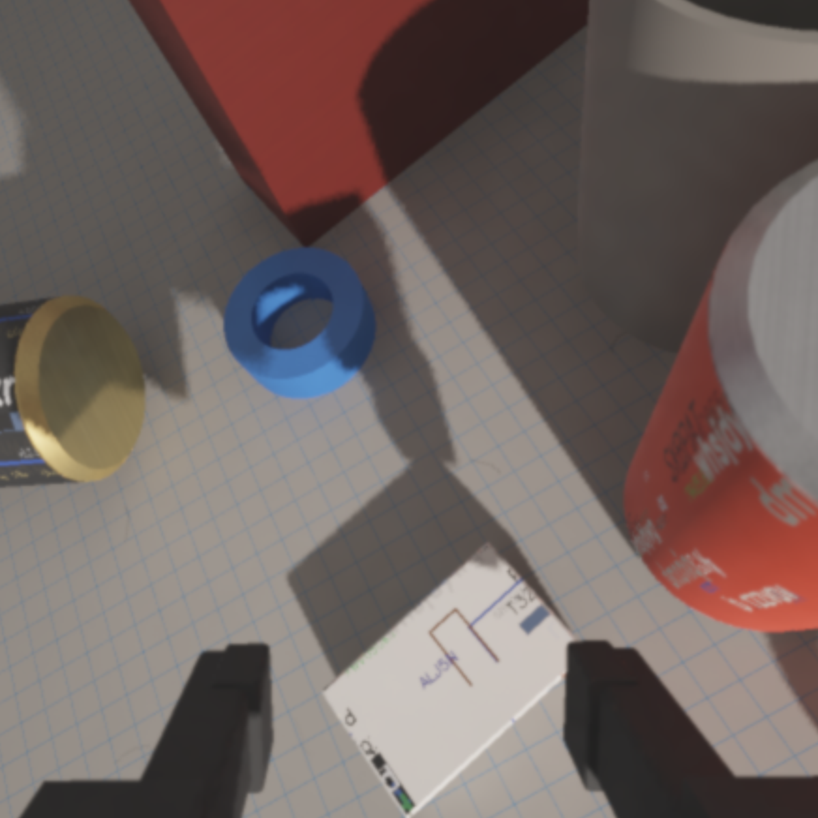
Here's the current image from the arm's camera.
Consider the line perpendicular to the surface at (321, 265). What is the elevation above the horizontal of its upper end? 89 degrees
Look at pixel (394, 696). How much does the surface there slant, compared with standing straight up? 90 degrees
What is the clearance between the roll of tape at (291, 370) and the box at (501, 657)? 8.1 centimeters
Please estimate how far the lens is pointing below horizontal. 66 degrees
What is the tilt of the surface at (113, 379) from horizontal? 90 degrees
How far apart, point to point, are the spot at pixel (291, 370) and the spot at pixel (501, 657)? 11.4 centimeters
